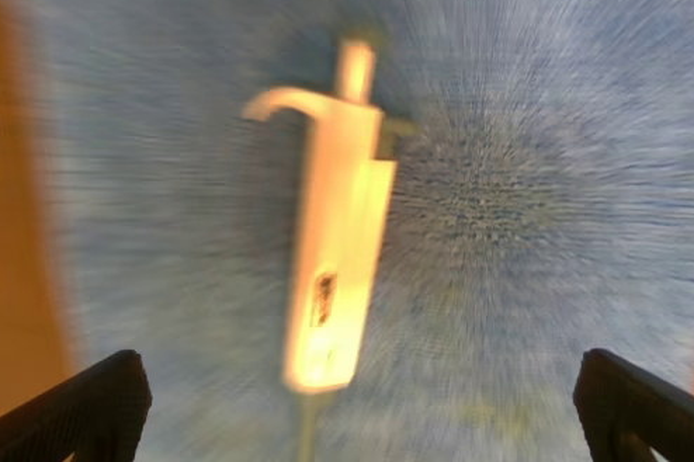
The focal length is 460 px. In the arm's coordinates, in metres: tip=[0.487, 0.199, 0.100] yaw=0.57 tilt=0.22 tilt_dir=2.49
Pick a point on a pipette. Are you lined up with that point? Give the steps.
Pipette: at (335, 243)
Going straight down, the gripper lands at: (384, 233)
Offset right in the image ≈ -0.019 m
Offset up in the image ≈ -0.002 m
Image right, in the arm's axes = (cos(yaw), sin(yaw)) = (cos(0.57), sin(0.57)) = (0.842, 0.540)
Image up, in the arm's axes = (-sin(yaw), cos(yaw)) = (-0.540, 0.842)
Move = offset right · image right + offset up · image up = -0.019 · (0.842, 0.540) + (-0.002) · (-0.540, 0.842) = (-0.015, -0.012) m
New position = tip + move = (0.487, 0.199) + (-0.015, -0.012) = (0.472, 0.187) m
Distance to move = √((-0.015)² + (-0.012)²) = 0.019 m
Lined up (within 0.02 m)? 0.019 < 0.02, so yes
